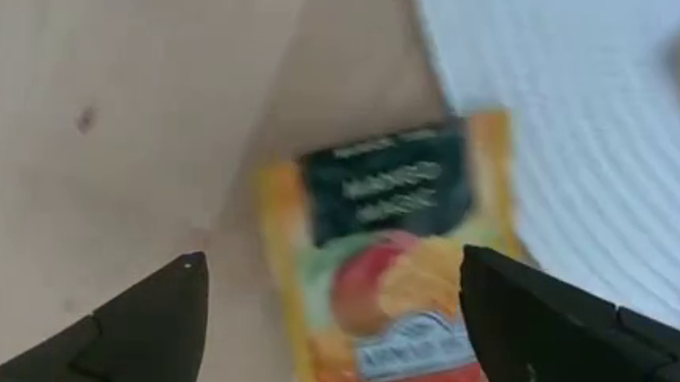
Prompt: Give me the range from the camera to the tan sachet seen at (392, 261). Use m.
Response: The depth of the tan sachet seen at (392, 261) is 0.126 metres.

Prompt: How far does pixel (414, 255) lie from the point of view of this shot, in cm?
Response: Seen from the camera, pixel (414, 255) lies at a depth of 12.7 centimetres.

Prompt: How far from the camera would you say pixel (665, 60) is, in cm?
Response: Measured from the camera, pixel (665, 60) is 13.8 centimetres away.

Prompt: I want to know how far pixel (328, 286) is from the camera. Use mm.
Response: Measured from the camera, pixel (328, 286) is 125 millimetres away.

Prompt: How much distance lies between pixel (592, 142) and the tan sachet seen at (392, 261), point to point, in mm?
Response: The real-world distance between pixel (592, 142) and the tan sachet seen at (392, 261) is approximately 62 millimetres.

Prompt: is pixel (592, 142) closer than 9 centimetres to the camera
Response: no

